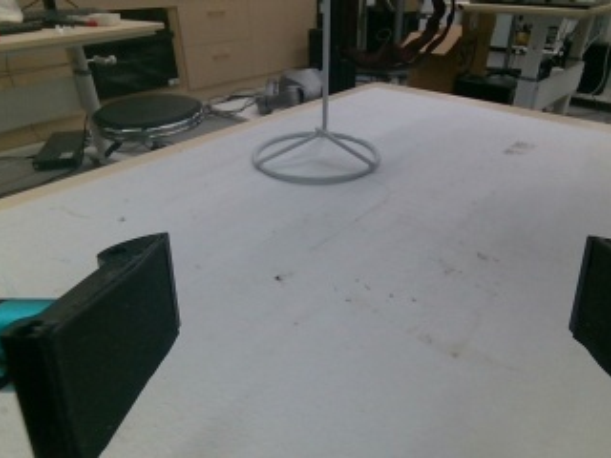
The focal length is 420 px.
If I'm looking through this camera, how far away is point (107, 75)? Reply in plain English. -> The camera is 2461 millimetres from point (107, 75).
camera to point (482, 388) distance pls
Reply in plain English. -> Looks like 201 millimetres.
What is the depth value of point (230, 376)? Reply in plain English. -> The depth is 213 millimetres.
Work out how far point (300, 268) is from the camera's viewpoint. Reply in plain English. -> Close to 289 millimetres.
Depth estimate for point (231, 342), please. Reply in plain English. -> Somewhere near 233 millimetres.
